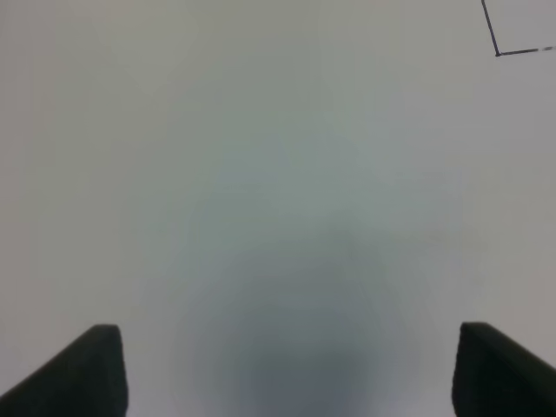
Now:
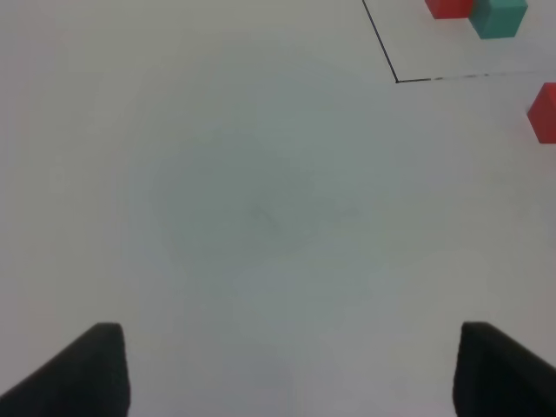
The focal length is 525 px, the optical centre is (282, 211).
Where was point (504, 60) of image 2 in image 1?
out of view
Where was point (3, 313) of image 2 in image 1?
hidden
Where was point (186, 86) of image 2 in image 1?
[260, 75]
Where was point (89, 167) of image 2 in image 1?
[171, 184]
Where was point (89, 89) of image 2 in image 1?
[160, 84]
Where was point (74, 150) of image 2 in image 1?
[154, 164]
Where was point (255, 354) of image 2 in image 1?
[339, 399]
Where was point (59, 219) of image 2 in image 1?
[149, 247]
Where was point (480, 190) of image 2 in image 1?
out of view
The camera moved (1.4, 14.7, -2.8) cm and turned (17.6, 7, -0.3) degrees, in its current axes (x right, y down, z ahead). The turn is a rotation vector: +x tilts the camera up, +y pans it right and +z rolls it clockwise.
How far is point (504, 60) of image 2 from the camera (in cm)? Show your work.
Same point in image 1: out of view, so can't triangulate
Depth by eye ≈ 54.7 cm
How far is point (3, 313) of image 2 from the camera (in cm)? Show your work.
Same point in image 1: hidden, so can't triangulate
Depth by eye ≈ 35.9 cm
